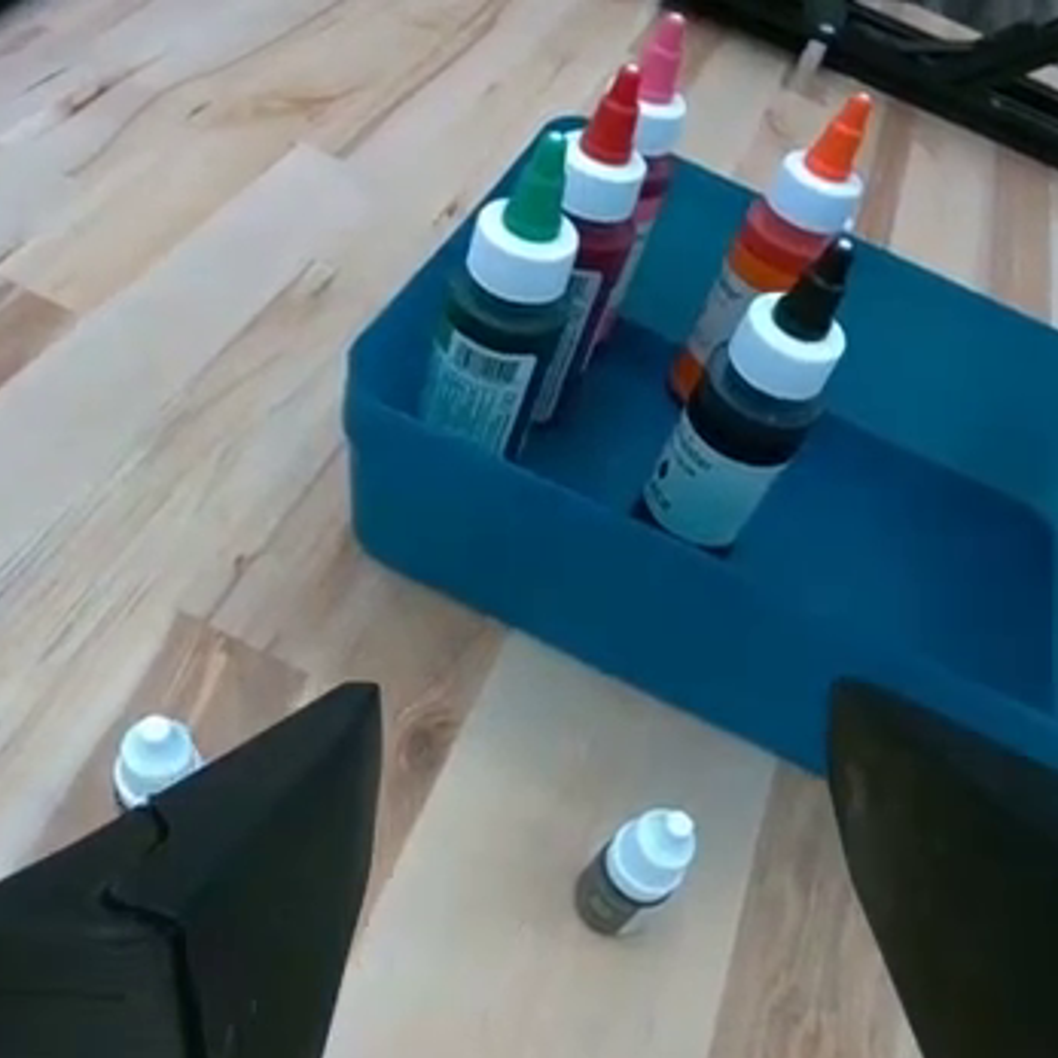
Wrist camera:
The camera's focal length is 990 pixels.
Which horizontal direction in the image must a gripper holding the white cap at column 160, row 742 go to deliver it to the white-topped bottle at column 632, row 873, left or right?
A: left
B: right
B
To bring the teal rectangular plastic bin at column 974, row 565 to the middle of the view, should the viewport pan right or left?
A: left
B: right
B
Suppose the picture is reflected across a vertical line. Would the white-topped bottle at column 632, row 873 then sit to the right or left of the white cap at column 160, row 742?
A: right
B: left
B
